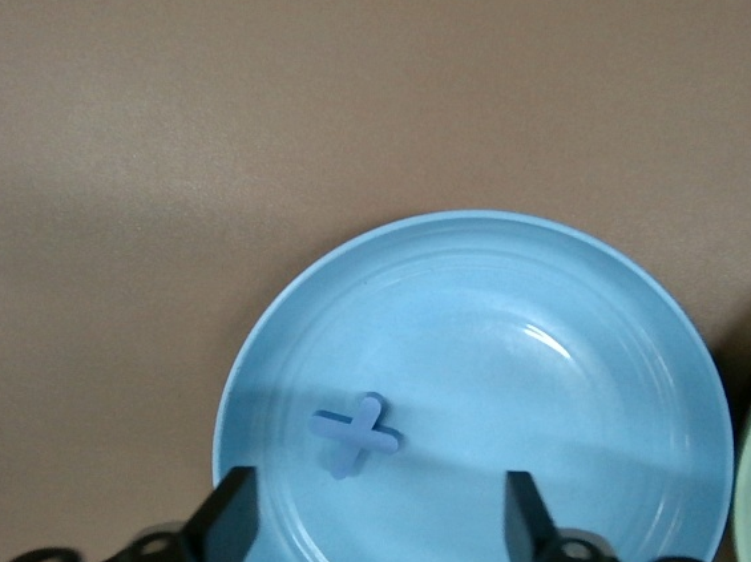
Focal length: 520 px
distance from fingertips to the blue plate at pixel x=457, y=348 (cm) ... 7.1
